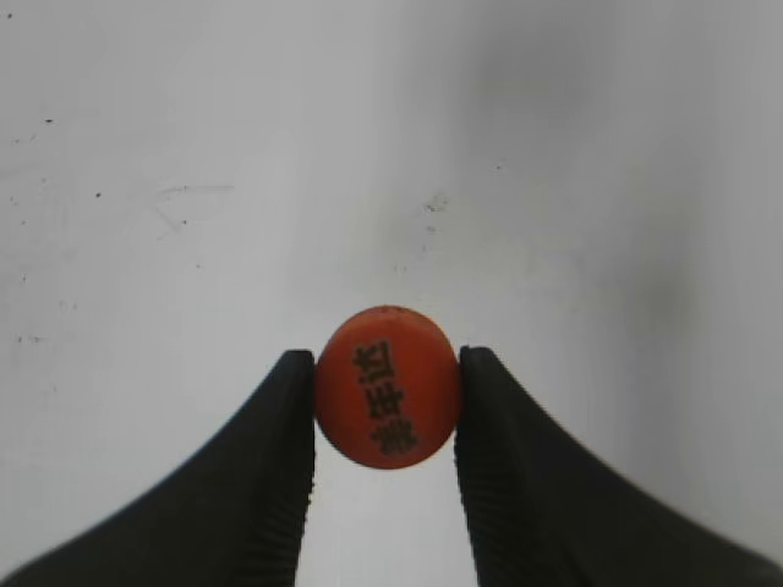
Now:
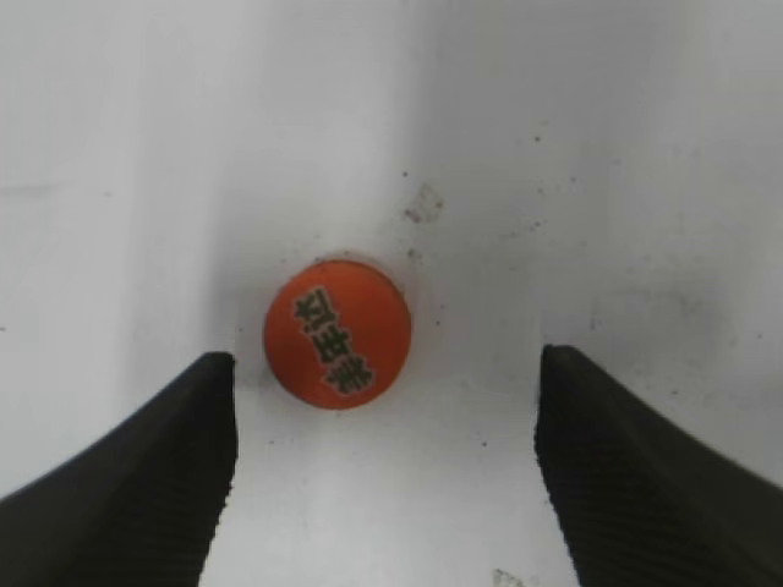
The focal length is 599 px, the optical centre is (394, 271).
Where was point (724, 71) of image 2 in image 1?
[604, 146]
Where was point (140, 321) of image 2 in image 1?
[280, 280]
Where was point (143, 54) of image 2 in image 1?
[290, 133]
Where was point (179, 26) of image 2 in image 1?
[311, 118]
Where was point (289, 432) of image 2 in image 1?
hidden
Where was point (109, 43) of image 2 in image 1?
[271, 126]
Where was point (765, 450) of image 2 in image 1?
[633, 355]
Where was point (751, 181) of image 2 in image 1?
[620, 205]
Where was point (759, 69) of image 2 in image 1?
[622, 145]
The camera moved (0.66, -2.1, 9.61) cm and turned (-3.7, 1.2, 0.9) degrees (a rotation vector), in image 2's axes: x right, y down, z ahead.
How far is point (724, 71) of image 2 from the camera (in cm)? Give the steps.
Match in image 1: (604, 146)
Lens distortion: small
Corrected for the turn = (604, 146) rotated by (3.7, -1.2, -0.9) degrees = (591, 103)
Shift in x = 591 - 724 = -133 px
Pixels from centre = 591 - 394 = 197 px
Depth = (focal length * move right - pixels from centre * move ahead) / shift = (599 * 0.66 - 197 * 9.61) / (-133) = (395.34 - 1893.17) / (-133) = -1497.83 / (-133) = 11.3 cm
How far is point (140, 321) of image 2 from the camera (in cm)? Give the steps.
Match in image 1: (280, 280)
Lens distortion: small
Corrected for the turn = (280, 280) rotated by (3.7, -1.2, -0.9) degrees = (267, 243)
Shift in x = 267 - 140 = 127 px
Pixels from centre = 267 - 394 = -127 px
Depth = (focal length * move right - pixels from centre * move ahead) / shift = (599 * 0.66 - (-127) * 9.61) / 127 = (395.34 - (-1220.47)) / 127 = 1615.81 / 127 = 12.7 cm
